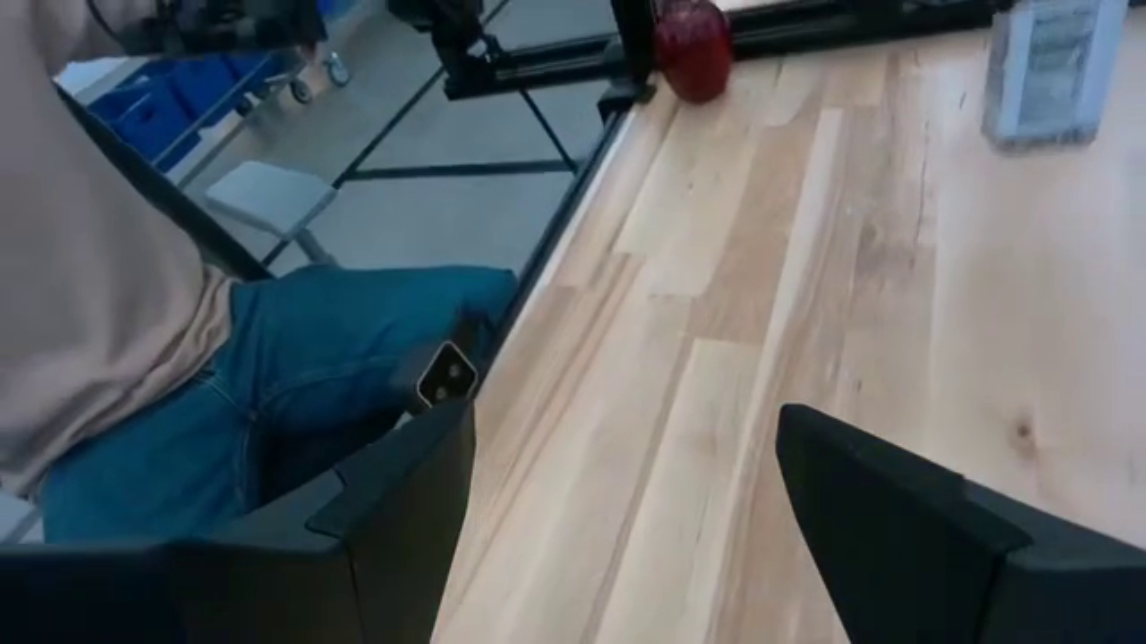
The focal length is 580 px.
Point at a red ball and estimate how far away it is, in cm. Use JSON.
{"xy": [692, 47], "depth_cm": 51.2}
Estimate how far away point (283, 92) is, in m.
3.585
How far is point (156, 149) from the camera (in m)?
3.023
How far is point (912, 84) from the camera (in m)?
0.466
